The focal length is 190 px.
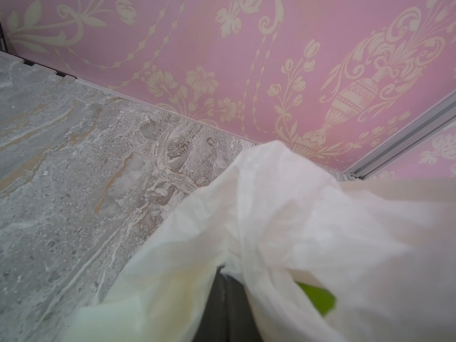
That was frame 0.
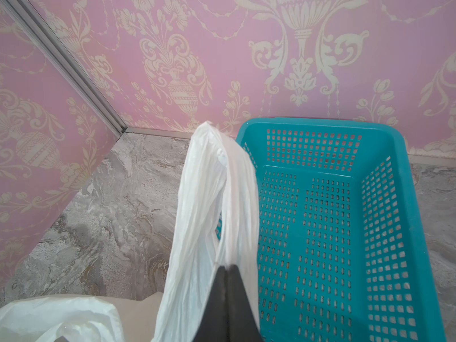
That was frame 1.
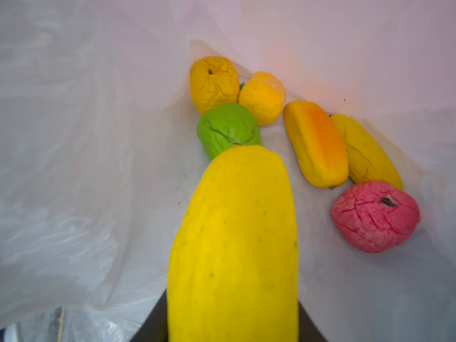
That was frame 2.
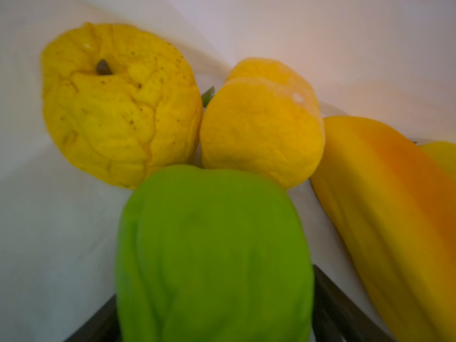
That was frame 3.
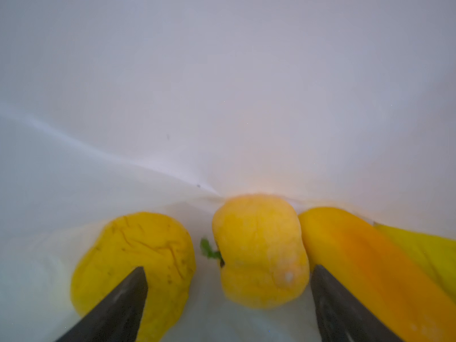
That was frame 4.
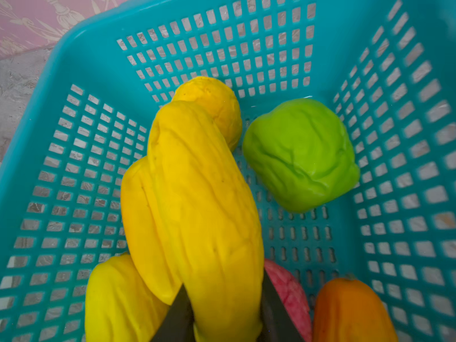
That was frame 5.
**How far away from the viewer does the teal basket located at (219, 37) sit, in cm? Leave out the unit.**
15.9

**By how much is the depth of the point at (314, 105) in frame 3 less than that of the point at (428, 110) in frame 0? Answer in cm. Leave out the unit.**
32.4

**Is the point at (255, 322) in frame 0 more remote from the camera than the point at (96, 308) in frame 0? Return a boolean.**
False

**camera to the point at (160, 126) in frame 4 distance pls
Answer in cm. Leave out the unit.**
20.7

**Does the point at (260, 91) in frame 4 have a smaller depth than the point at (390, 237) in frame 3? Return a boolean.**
False

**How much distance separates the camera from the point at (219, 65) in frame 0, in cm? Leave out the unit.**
29.0

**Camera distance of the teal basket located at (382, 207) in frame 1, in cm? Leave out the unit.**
29.0

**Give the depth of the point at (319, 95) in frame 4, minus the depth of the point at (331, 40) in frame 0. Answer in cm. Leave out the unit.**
-9.0

